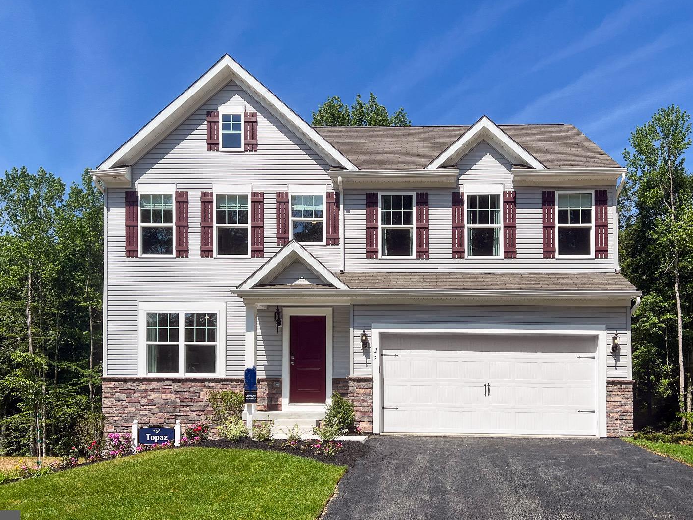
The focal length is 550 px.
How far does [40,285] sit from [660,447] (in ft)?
80.9

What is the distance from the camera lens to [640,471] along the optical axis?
9.17 m

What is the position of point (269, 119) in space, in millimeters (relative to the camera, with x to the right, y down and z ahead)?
(-2022, -3719, 14532)

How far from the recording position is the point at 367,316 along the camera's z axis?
1279 cm

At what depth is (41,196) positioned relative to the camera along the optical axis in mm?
28467

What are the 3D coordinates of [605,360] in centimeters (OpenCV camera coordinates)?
(584, 226, 1227)

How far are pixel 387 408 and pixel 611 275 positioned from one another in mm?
6327

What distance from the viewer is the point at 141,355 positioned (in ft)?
46.6

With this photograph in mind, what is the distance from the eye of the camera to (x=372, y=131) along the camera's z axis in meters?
17.6

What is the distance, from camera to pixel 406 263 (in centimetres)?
1404

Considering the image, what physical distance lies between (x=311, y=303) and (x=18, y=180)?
2131cm

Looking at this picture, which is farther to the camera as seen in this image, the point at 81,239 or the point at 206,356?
the point at 81,239

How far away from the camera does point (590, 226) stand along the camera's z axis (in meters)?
13.6

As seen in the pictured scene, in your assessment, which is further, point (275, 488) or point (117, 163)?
point (117, 163)

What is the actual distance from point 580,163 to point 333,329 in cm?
765

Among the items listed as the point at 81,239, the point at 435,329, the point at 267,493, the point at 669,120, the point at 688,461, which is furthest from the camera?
the point at 81,239

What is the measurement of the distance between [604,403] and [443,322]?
4001 mm

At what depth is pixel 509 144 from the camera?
1365 cm

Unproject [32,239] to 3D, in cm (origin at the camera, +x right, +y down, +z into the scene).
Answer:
(-1364, -90, 2436)

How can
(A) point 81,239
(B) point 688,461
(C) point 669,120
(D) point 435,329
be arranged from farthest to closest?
(A) point 81,239, (C) point 669,120, (D) point 435,329, (B) point 688,461

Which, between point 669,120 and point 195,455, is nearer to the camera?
point 195,455

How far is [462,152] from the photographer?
551 inches

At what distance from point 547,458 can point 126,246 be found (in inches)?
437
